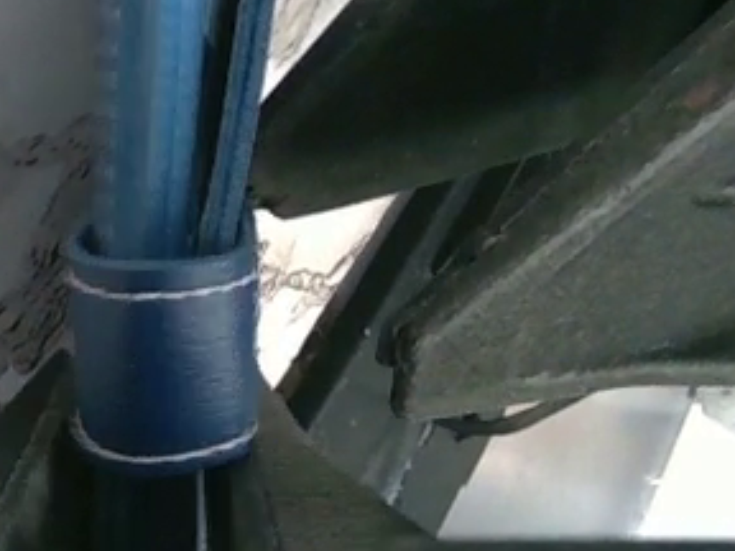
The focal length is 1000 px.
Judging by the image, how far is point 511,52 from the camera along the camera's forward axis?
0.14 metres

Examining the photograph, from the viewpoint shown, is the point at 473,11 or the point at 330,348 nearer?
the point at 473,11

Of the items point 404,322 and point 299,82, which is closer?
point 404,322

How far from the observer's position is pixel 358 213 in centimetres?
25.2

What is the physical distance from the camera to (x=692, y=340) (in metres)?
0.12

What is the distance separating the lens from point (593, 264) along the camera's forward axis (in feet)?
0.34

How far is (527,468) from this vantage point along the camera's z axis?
18.37 inches

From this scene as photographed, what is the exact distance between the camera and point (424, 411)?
106 millimetres

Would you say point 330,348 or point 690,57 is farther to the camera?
point 330,348

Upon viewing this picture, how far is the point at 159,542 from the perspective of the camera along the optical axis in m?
0.12

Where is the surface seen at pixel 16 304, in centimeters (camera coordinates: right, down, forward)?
(-5.5, 0.5, 15.1)

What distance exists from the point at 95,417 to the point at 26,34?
0.203 ft

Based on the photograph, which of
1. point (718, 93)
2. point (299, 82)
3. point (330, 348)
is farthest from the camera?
point (330, 348)

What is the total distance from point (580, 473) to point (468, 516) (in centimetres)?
19.1

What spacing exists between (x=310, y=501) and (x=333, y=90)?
60 millimetres

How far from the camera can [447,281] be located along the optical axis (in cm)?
10.0

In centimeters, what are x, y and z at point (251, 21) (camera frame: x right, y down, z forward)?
(-1.3, -2.7, 10.7)

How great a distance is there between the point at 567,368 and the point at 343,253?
142mm

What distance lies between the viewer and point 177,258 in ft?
0.35

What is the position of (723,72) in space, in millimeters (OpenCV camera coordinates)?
(32, -19, 97)

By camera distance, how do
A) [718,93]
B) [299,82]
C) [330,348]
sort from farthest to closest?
[330,348], [299,82], [718,93]

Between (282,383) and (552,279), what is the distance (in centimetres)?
15.4
